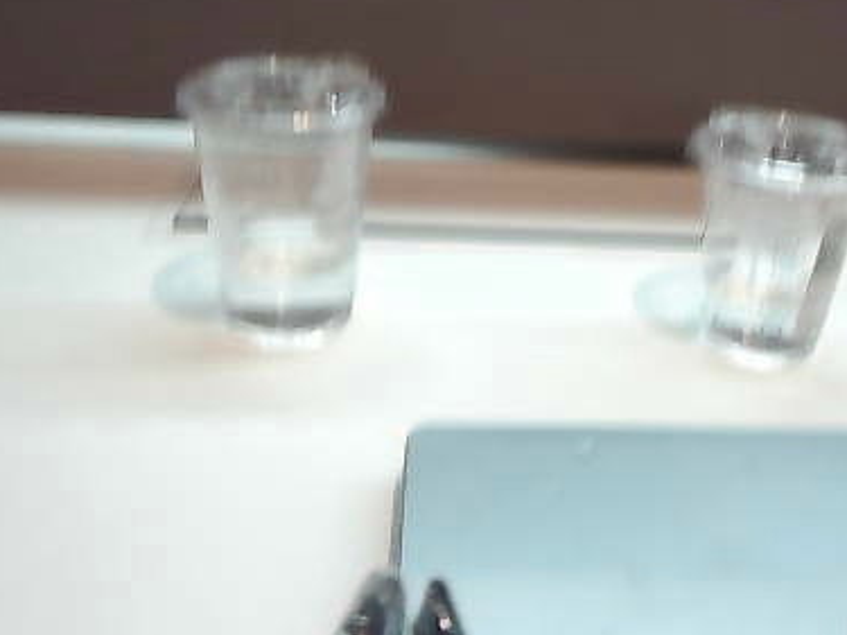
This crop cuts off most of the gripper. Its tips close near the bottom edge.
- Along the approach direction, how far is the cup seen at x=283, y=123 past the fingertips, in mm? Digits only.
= 345
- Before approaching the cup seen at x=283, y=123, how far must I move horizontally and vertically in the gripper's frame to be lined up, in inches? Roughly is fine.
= 4 left / 4 down
